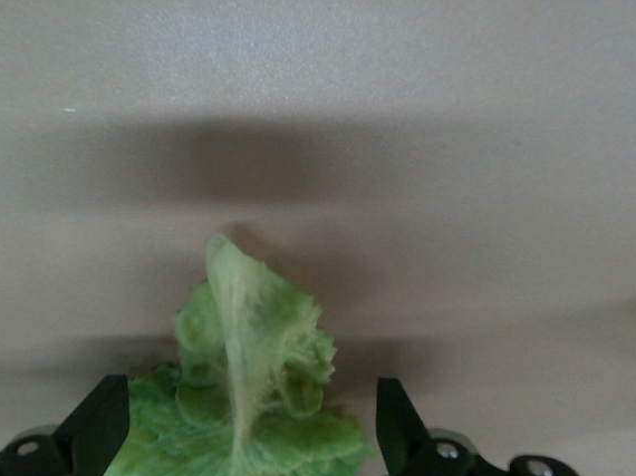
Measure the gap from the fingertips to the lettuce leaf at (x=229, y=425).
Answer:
1.7 centimetres
